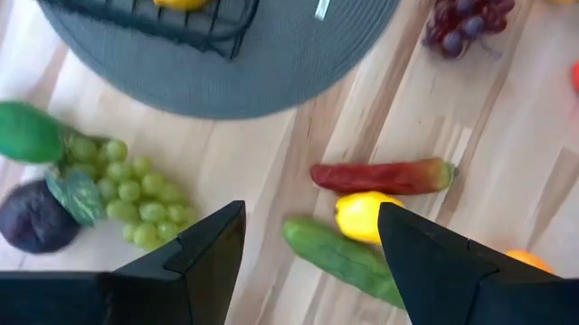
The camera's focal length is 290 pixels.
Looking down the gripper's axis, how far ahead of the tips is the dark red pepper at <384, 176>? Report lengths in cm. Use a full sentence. Moving straight along its axis, the tool tip reaches the level of the dark red pepper at <384, 176> after 14.9 cm.
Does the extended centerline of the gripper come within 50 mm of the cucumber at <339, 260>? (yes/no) no
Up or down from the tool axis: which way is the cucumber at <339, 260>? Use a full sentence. For pointing at the cucumber at <339, 260>, the required vertical shift in the gripper's own frame is down.
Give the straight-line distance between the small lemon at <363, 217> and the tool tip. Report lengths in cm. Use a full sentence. The gap between the jaw tips and the small lemon at <363, 217> is about 15.7 cm.
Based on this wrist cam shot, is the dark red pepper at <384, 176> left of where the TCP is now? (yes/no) no
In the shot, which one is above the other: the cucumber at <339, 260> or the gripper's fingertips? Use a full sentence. The gripper's fingertips appear above the cucumber at <339, 260> in the shot.
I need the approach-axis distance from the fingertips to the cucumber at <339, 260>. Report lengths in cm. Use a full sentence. Counting only the direction the gripper points, the cucumber at <339, 260> is ahead of the jaw tips by 12.2 cm.
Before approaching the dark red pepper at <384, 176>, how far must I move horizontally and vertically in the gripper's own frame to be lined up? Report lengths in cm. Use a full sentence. The sideways and vertical offset from the gripper's axis to the dark red pepper at <384, 176> is 7.4 cm to the right and 4.5 cm down.
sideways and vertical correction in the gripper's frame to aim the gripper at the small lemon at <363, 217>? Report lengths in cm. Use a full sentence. Aligning the claw with the small lemon at <363, 217> in the gripper's own frame takes 5.2 cm to the right and 7.4 cm down.
